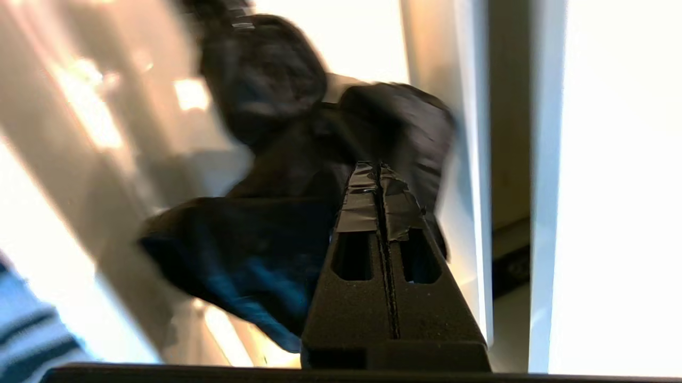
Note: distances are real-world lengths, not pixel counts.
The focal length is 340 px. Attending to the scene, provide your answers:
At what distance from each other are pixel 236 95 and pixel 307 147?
1.83 inches

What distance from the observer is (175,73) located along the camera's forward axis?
0.21 metres

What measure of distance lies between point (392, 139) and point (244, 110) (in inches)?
3.13

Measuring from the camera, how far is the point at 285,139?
174 mm

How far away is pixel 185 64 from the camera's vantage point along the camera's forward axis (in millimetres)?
205

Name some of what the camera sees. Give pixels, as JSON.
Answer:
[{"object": "umbrella", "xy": [266, 234]}]

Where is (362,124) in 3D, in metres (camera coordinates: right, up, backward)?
(0.011, 0.036, -0.184)

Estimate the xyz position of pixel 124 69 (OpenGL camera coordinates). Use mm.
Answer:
(-126, 72, -197)

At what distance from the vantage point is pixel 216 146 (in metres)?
0.23

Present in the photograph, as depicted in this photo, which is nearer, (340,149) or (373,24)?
(340,149)

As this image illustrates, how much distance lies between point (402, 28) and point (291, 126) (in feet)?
0.40

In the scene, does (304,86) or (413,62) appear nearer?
(304,86)

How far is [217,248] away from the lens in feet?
0.47

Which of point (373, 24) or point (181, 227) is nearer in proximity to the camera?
point (181, 227)

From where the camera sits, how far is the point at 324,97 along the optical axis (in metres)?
0.19

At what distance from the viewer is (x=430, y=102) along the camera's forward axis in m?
0.20

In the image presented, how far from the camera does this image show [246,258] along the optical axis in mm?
145

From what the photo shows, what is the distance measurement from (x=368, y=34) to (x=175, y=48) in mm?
126
